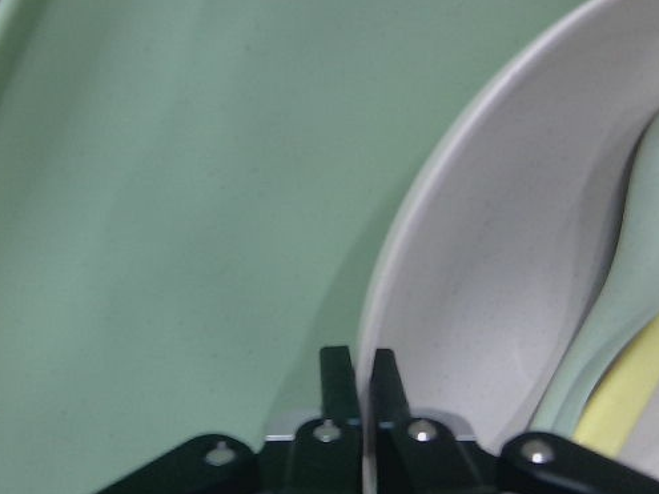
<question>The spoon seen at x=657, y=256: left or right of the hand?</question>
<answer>Right</answer>
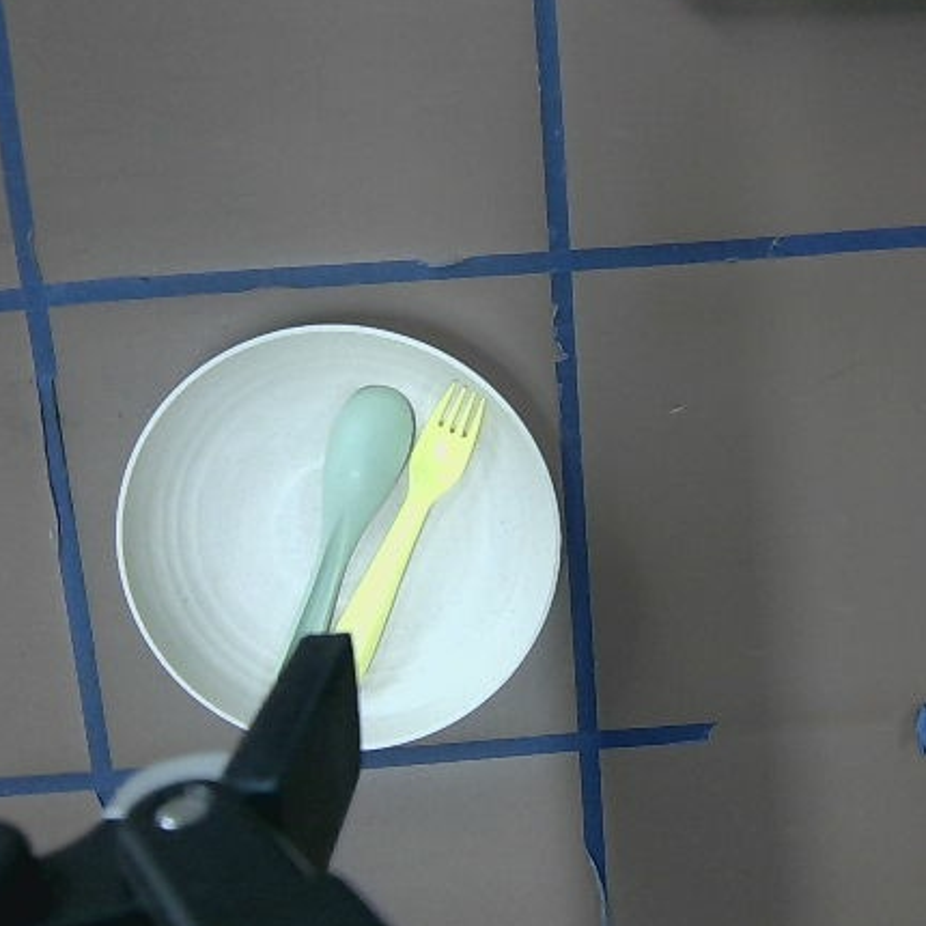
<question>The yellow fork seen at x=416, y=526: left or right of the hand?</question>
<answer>Left</answer>
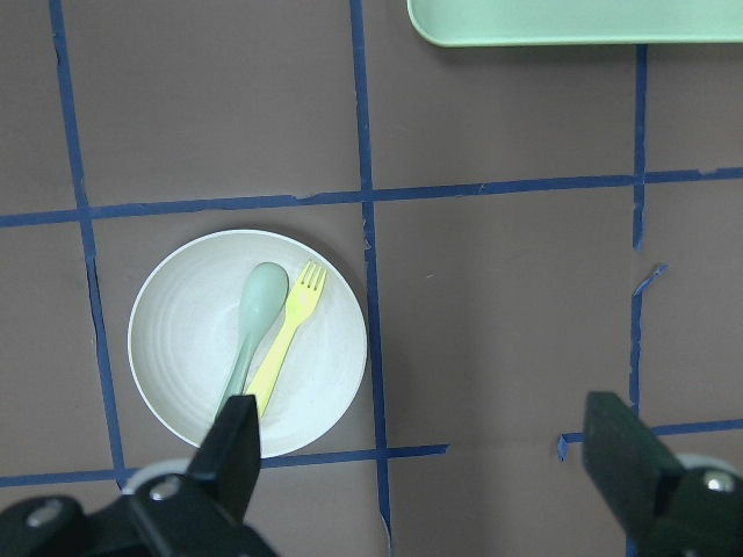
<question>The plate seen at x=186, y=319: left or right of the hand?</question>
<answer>Left</answer>
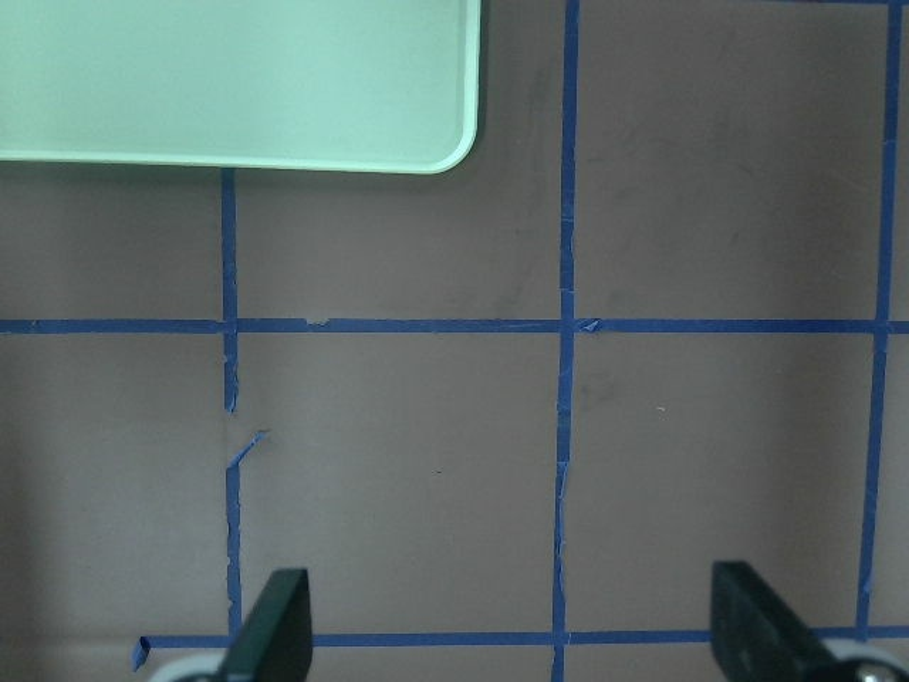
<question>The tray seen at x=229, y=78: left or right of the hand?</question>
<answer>Left</answer>
